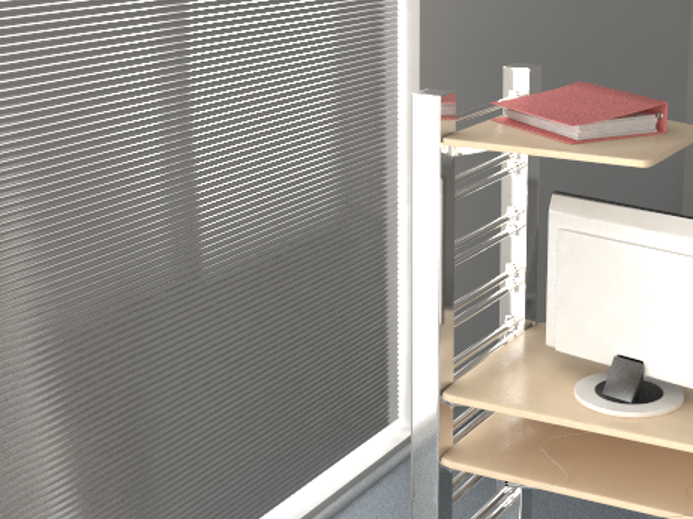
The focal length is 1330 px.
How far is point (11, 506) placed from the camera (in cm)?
327

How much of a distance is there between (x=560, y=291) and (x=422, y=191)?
0.42 metres

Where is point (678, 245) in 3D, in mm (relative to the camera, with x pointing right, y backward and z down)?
(713, -2815, -28)

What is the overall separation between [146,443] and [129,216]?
63cm

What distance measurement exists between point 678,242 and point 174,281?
1454mm

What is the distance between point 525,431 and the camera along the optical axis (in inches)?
126

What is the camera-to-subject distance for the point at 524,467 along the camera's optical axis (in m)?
3.01

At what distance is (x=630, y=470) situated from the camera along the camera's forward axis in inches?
117

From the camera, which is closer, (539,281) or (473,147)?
(473,147)

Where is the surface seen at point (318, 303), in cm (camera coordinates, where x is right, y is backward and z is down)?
(-9, -431, 14)

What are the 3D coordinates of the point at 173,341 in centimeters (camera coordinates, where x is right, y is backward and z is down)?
(-46, -370, 22)

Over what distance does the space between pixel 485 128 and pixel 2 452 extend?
1.34m

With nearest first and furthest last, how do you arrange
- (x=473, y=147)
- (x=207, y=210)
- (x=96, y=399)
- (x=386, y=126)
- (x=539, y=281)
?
(x=473, y=147) < (x=96, y=399) < (x=207, y=210) < (x=386, y=126) < (x=539, y=281)

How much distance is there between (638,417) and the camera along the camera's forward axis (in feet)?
9.38

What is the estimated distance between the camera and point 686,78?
7.14 metres

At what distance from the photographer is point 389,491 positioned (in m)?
4.55

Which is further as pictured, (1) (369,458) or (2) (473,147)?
(1) (369,458)

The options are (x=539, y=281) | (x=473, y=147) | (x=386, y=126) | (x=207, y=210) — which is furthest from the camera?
(x=539, y=281)

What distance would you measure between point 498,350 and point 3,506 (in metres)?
1.21

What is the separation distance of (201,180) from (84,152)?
47cm

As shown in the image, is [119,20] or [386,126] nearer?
[119,20]

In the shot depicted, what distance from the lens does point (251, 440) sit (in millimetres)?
4097

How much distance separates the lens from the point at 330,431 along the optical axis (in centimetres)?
449
